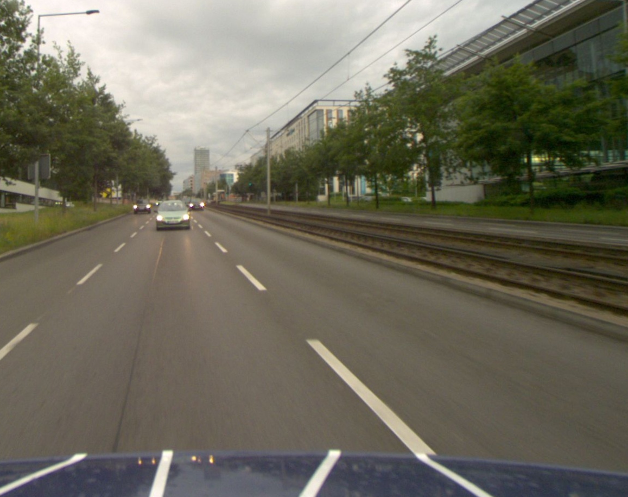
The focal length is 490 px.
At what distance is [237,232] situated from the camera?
72.0 ft

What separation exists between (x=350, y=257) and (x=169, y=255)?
5.14 metres

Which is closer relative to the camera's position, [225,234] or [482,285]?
[482,285]

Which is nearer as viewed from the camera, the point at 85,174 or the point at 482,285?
the point at 482,285

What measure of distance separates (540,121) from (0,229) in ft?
98.8

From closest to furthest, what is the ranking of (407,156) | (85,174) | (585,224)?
(85,174) → (585,224) → (407,156)

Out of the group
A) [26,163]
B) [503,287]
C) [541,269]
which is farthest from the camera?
[26,163]

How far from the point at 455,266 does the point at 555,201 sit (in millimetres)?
34509

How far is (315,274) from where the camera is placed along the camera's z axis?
10.8m

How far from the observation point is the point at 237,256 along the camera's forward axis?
1389cm

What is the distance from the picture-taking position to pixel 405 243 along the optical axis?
18.2m

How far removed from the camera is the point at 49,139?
54.3 ft

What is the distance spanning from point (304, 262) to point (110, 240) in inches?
393

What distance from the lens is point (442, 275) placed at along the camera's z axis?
1129 centimetres

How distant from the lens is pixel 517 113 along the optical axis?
36.2 meters

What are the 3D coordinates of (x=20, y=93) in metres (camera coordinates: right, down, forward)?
(-10.49, -5.53, 15.33)

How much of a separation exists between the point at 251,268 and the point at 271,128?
32.8 meters

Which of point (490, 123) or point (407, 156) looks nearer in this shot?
point (490, 123)

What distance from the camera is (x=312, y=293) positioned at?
8793 millimetres

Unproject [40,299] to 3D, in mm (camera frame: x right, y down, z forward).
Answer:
(-4711, 944, 7744)

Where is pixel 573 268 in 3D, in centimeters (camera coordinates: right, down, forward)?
(511, 33, 1260)

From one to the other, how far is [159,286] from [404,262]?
20.8ft

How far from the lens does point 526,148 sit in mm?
35573
